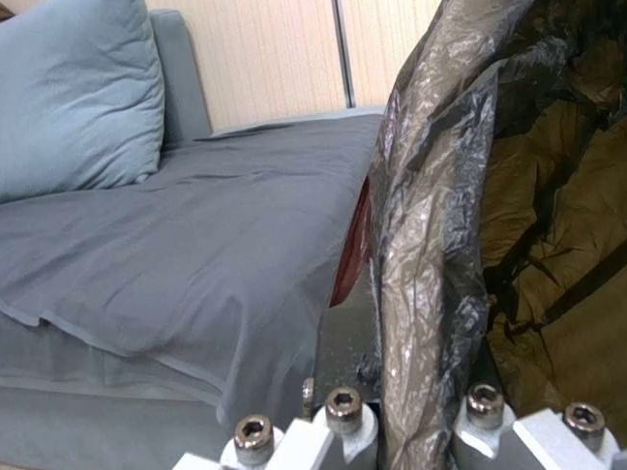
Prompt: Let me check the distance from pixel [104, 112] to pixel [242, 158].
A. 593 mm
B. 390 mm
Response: B

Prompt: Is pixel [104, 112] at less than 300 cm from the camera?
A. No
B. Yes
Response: B

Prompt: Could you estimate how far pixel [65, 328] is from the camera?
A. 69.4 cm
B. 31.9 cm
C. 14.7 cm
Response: A

